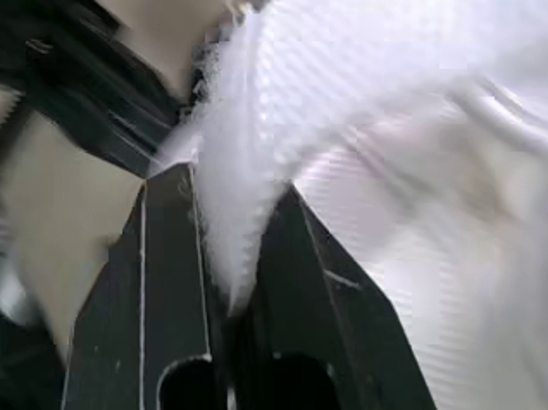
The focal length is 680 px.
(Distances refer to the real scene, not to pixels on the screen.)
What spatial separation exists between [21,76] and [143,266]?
0.513 ft

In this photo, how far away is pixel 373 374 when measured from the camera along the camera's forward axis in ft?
0.217

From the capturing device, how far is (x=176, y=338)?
6.5 cm

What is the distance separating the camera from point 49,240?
0.991ft

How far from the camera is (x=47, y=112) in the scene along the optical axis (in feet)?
0.697

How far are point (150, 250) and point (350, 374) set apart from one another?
23 millimetres

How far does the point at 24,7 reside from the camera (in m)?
0.193

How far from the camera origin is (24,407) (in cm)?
37.1

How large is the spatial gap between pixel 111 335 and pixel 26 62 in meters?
0.160

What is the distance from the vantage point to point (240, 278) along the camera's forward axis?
0.072 m

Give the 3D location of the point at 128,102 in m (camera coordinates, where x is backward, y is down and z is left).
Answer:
(-0.205, -0.032, 0.046)

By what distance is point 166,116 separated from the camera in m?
0.207

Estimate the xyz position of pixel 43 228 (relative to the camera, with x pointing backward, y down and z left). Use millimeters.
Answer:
(-305, 11, 107)

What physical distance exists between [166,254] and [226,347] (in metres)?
0.011

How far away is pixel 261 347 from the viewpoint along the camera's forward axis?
0.066 m

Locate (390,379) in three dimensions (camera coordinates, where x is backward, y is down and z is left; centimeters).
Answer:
(-6.6, 1.6, -1.0)

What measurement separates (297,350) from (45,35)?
0.549 ft
